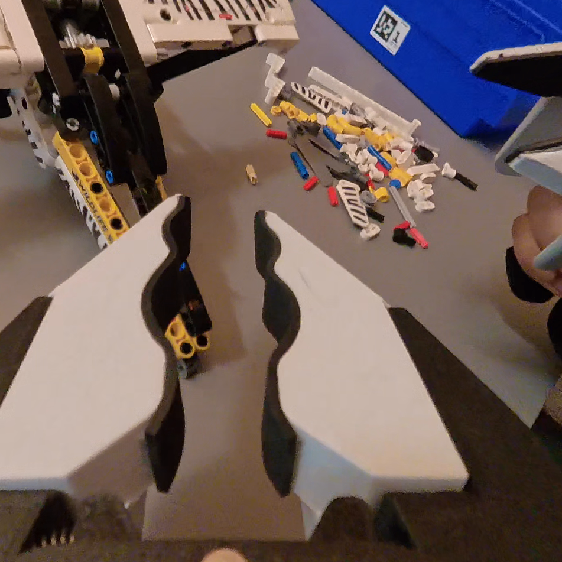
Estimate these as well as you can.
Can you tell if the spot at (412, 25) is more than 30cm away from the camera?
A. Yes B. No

A. Yes

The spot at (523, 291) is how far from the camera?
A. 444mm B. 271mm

B. 271mm

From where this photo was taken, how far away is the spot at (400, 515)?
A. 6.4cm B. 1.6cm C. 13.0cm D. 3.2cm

A. 6.4cm

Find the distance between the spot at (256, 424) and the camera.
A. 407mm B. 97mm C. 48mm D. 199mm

D. 199mm

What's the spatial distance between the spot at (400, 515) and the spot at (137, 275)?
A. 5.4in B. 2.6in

B. 2.6in

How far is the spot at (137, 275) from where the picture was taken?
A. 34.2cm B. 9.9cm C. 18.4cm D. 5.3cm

B. 9.9cm

